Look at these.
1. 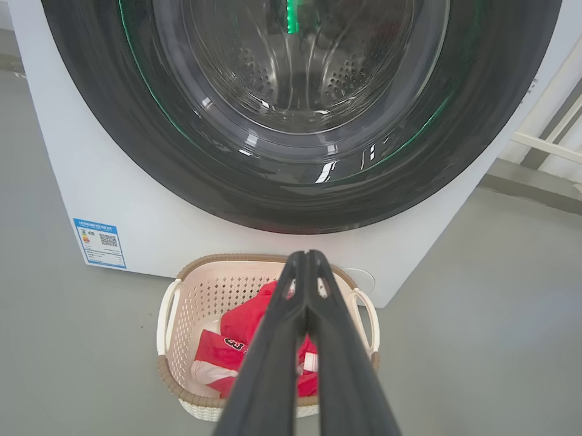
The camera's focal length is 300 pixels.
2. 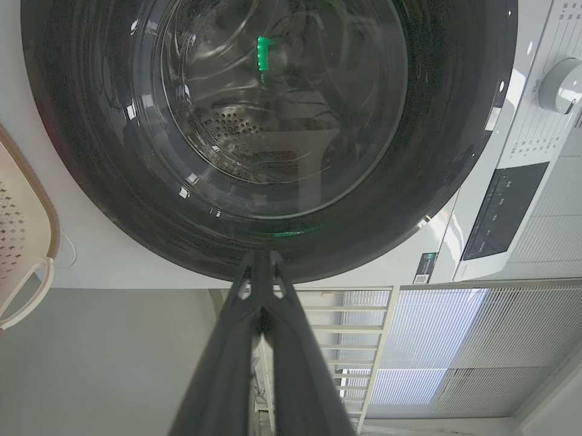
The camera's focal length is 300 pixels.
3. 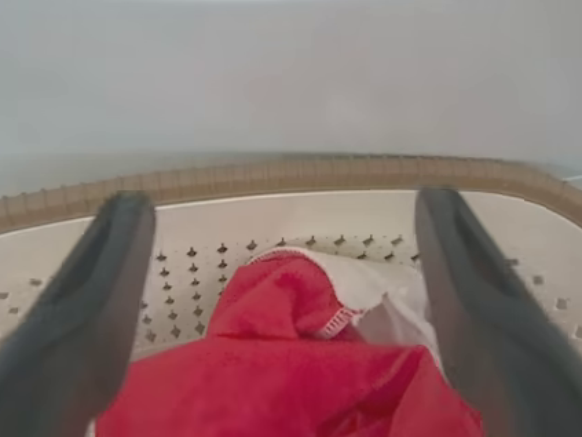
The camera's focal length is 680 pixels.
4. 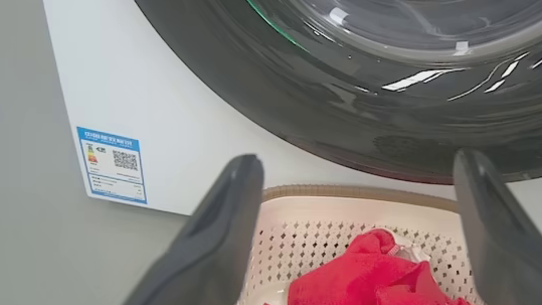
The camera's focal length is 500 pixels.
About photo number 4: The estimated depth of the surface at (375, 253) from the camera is 48.9 cm.
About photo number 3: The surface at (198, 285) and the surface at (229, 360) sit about 3.6 cm from each other.
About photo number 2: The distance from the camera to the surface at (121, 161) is 31.4 cm.
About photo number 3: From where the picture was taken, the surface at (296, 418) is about 24.0 cm away.
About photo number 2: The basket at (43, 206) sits 36.3 cm from the camera.
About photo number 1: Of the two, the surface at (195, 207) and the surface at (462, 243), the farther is the surface at (462, 243).
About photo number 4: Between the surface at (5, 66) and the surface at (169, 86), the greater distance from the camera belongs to the surface at (5, 66).
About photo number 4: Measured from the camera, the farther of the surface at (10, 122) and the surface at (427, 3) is the surface at (10, 122).
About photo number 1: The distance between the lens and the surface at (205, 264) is 45.5 cm.
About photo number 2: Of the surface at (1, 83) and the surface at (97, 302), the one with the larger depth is the surface at (97, 302).
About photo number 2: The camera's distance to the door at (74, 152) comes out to 29.9 cm.
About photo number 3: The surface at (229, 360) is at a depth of 25.3 cm.
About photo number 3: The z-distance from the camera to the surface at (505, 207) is 24.7 cm.
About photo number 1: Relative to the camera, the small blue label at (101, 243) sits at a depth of 49.8 cm.
